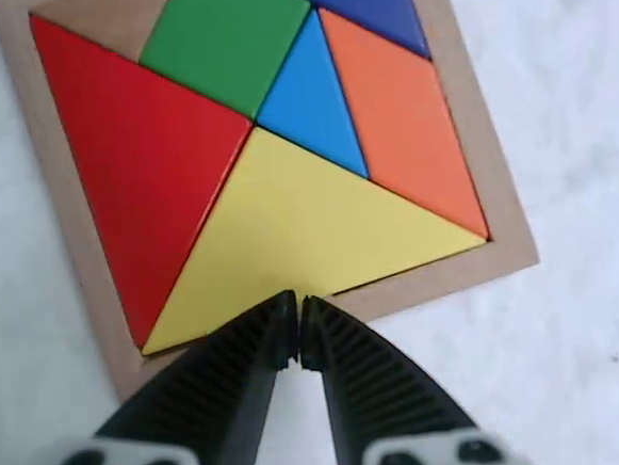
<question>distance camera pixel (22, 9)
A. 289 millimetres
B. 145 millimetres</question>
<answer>B.</answer>
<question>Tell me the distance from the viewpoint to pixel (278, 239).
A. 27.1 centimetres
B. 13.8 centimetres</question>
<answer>B.</answer>
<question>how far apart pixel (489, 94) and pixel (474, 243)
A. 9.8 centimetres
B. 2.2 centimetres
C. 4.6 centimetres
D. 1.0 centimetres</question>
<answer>C.</answer>
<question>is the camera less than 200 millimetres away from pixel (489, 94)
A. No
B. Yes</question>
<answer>B.</answer>
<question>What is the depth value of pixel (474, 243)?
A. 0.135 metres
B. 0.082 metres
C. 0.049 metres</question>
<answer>A.</answer>
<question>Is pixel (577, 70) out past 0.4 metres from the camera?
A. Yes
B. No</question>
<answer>B.</answer>
